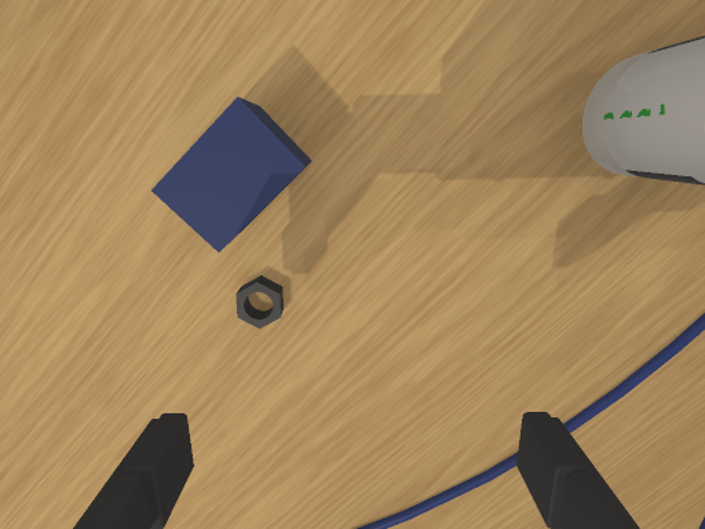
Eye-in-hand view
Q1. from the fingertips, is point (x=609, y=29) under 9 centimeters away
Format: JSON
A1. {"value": false}

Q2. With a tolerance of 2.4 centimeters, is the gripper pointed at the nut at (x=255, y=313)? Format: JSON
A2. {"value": false}

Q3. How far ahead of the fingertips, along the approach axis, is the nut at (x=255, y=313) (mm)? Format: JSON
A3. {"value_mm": 76}

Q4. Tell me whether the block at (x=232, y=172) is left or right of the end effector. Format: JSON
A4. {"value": "left"}

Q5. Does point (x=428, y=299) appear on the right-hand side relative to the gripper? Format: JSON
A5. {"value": true}

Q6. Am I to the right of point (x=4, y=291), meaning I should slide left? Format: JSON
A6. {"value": true}

